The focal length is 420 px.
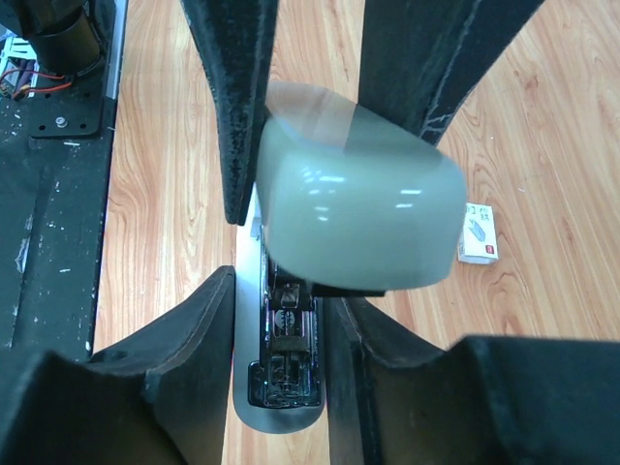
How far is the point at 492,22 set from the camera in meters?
0.069

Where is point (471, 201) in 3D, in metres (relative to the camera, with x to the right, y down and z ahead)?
(0.158, -0.031, 0.424)

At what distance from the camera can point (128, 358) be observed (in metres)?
0.068

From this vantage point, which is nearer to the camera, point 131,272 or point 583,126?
point 131,272

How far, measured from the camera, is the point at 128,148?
0.405 m

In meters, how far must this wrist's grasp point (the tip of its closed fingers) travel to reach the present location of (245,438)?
0.226

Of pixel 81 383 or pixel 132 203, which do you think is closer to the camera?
pixel 81 383

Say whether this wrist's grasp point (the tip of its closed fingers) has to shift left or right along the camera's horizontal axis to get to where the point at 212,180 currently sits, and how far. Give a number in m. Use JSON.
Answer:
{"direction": "left", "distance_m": 0.078}

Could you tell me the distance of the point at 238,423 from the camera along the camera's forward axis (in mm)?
324

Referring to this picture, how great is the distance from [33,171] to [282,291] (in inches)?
14.65

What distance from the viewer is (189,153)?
0.411 m

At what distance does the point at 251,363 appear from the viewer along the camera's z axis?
11.9 centimetres

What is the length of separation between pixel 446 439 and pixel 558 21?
64.2 centimetres

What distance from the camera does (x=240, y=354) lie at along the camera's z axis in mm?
123

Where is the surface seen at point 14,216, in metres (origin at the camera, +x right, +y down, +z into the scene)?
(-0.273, -0.015, 0.359)

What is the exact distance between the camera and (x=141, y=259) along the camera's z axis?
1.193 ft

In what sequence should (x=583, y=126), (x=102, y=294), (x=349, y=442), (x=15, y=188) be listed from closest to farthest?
(x=349, y=442) → (x=102, y=294) → (x=15, y=188) → (x=583, y=126)

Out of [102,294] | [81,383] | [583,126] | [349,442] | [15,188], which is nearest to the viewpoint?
[81,383]

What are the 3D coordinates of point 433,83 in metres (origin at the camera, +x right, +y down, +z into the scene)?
(0.022, -0.027, 0.076)

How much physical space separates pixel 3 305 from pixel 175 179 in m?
0.184

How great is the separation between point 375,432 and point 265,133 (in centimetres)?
5.3

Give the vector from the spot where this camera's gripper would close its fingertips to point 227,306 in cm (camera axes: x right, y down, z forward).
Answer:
(-0.6, 0.5, -2.7)

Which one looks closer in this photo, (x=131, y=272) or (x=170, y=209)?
(x=131, y=272)

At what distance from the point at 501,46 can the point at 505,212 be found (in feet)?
1.261

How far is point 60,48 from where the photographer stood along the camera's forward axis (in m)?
0.384

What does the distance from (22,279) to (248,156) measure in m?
0.353

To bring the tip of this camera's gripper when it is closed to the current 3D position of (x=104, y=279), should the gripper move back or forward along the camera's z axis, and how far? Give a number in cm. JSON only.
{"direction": "forward", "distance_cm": 20.5}
